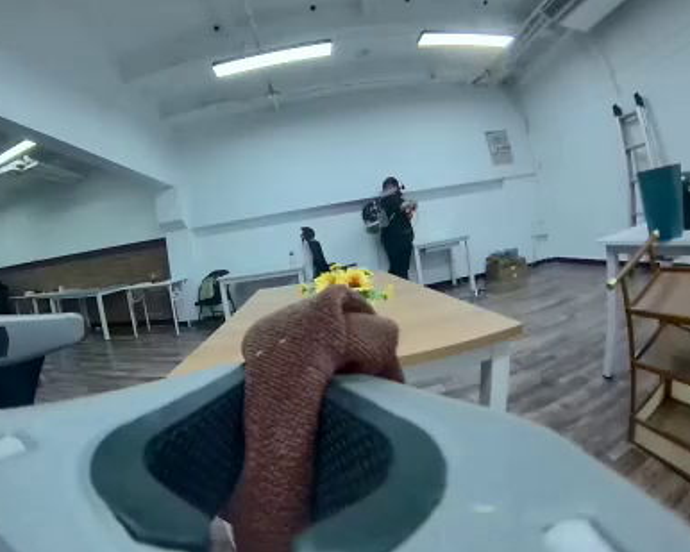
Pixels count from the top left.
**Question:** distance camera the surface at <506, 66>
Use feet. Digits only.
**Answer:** 10.9

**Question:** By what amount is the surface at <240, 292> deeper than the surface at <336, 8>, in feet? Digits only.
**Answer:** 5.4

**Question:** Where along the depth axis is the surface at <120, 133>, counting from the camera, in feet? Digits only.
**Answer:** 6.4

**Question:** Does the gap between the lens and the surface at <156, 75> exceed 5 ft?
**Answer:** yes

